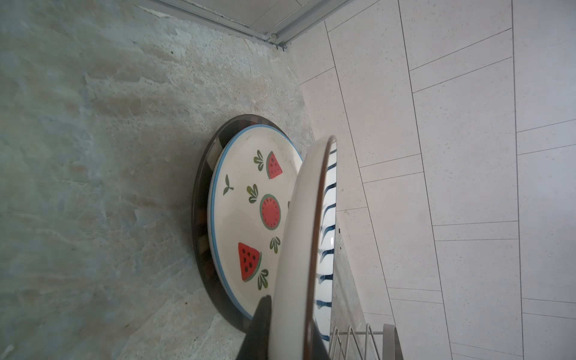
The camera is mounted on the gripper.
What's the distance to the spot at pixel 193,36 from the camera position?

20.4 centimetres

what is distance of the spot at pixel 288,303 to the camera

6.3 centimetres

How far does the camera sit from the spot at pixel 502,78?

34.3 centimetres

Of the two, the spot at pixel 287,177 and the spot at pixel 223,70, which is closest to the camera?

the spot at pixel 223,70

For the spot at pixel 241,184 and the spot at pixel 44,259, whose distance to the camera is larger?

the spot at pixel 241,184

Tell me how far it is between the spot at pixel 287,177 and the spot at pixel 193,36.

17.9 centimetres

